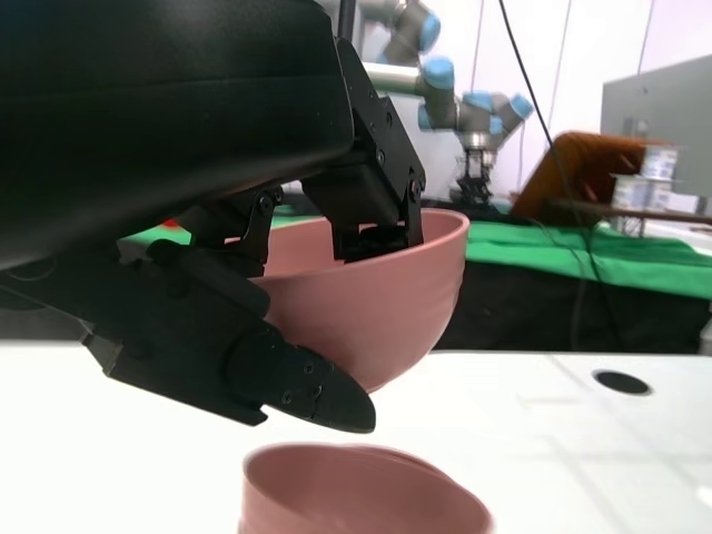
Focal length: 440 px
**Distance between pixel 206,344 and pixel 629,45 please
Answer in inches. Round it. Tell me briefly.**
Roughly 83 in.

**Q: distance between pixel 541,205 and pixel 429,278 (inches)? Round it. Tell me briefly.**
Straight line: 40 in.

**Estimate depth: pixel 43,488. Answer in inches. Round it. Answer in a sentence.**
It's roughly 12 in from the lens.

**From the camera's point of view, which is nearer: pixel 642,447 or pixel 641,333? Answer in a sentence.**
Pixel 642,447 is closest.

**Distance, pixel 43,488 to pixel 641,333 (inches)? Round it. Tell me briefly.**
approx 35 in

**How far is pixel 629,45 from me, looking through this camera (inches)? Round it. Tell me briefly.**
Somewhere near 66 in.

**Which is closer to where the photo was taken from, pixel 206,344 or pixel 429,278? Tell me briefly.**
Closer: pixel 206,344

